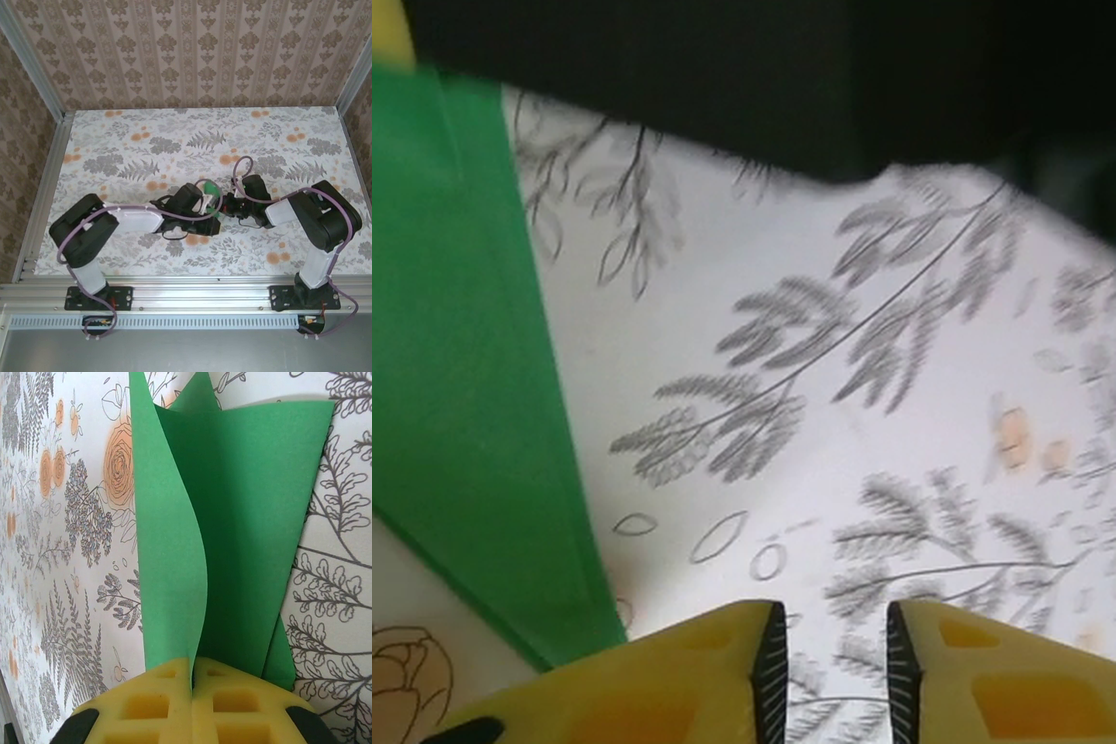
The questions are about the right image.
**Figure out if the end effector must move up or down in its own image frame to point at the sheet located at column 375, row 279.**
Shift up.

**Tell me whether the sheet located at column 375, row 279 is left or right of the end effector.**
Should be left.

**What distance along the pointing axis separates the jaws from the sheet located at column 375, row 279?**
1.1 cm more.

